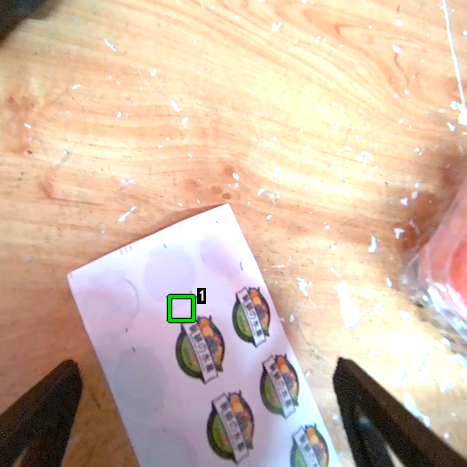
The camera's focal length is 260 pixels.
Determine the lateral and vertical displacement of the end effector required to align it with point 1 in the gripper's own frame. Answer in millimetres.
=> left: 9 mm and up: 11 mm
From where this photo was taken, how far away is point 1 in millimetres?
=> about 108 mm
